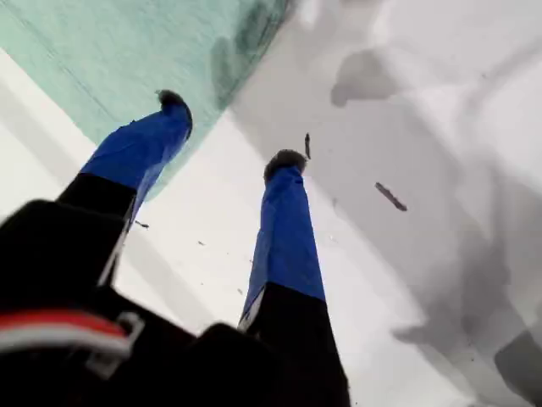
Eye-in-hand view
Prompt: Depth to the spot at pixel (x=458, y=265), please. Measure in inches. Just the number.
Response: 7.7

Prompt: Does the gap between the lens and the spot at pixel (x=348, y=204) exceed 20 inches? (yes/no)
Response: no

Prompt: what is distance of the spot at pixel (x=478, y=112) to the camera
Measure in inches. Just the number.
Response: 6.3

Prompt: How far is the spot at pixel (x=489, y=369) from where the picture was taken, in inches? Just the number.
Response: 8.6

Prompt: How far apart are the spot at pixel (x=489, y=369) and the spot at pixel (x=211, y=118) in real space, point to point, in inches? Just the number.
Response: 7.7

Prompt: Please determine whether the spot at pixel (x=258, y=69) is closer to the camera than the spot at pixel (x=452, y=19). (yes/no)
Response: no

